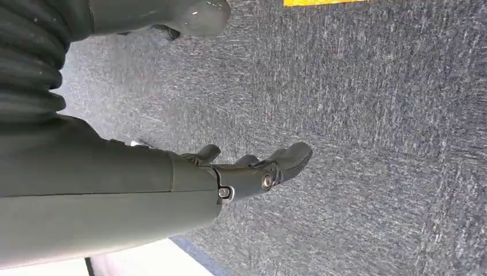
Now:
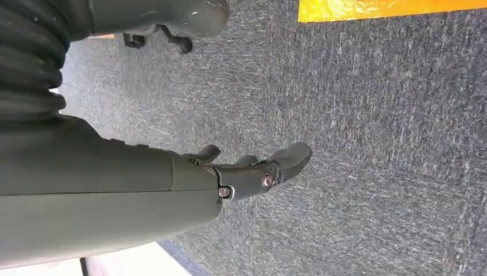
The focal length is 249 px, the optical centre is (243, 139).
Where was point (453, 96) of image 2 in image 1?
[431, 78]
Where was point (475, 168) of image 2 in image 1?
[450, 145]
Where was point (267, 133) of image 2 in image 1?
[257, 117]
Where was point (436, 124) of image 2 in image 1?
[416, 105]
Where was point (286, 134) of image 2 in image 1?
[276, 118]
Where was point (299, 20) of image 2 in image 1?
[285, 4]
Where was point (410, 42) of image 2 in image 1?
[392, 25]
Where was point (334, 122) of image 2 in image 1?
[321, 106]
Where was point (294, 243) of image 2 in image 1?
[286, 222]
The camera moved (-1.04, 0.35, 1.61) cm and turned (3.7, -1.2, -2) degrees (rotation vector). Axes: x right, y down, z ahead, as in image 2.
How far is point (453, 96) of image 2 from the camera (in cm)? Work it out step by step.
Match in image 1: (431, 78)
Lens distortion: small
With the camera's turn undone = (431, 78) rotated by (-3.7, 1.2, 2) degrees = (439, 101)
Disparity in x = 439 − 453 = -14 px
Pixels from centre = 439 − 243 = 196 px
Depth = (focal length × move right − pixels from centre × move ahead) ÷ disparity = (249 × (-1.04) − 196 × 1.61) ÷ (-14) = (-258.96 − 315.56) ÷ (-14) = -574.52 ÷ (-14) = 41.0 cm
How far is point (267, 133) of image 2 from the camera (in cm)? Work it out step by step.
Match in image 1: (257, 117)
Lens distortion: small
With the camera's turn undone = (257, 117) rotated by (-3.7, 1.2, 2) degrees = (263, 134)
Disparity in x = 263 − 267 = -4 px, too small to triangulate
Depth ≈ 69.2 cm
